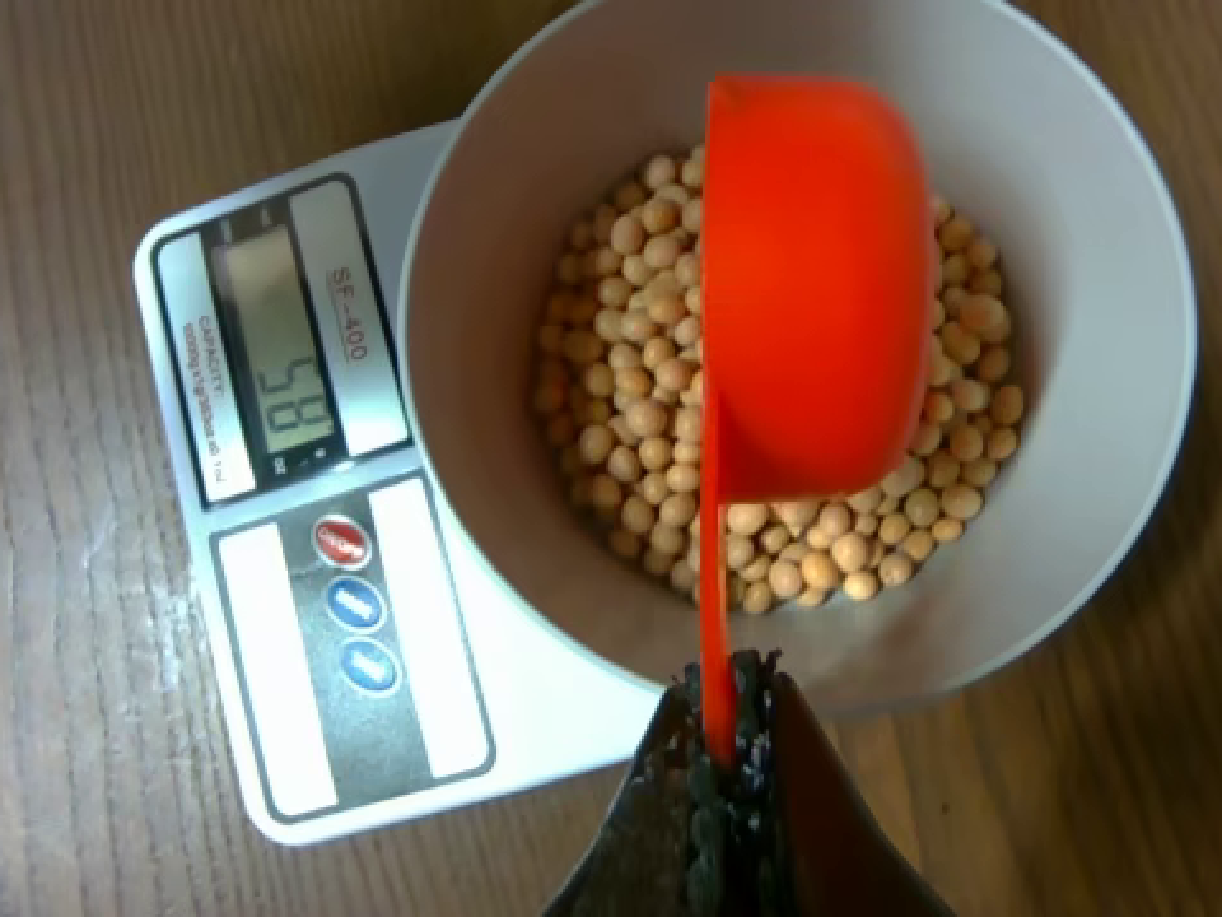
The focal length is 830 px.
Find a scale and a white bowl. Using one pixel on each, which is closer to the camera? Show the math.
Scale: pixel (418, 701), depth ≈ 18.1 cm
White bowl: pixel (589, 103), depth ≈ 14.2 cm
Compare the depths: 14.2 < 18.1
Closer to the camera: white bowl
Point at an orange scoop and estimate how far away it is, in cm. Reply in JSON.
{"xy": [821, 266], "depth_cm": 10.6}
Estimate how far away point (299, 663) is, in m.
0.19
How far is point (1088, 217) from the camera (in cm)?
13.3
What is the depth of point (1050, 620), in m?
0.12
